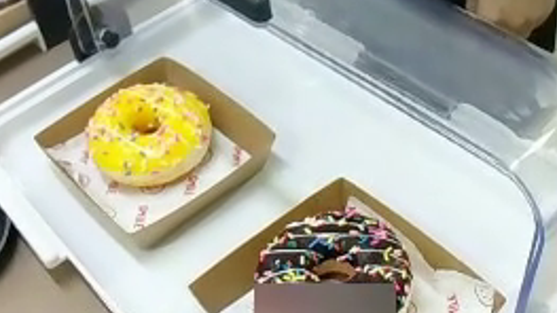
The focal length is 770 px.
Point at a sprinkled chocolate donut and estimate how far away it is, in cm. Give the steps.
Position in the image: (331, 246)
Edge pixels: (276, 238), (409, 264)
Apparent size = √((409 − 276)² + (264 − 238)²) = 136 px
Real size ≈ 8.2 cm
Distance from the camera = focal length × real size / apparent size = 770 × 8.2 / 136 = 46.4 cm
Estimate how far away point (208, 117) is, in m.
0.573
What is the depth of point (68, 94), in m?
0.639
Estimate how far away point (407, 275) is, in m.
0.431
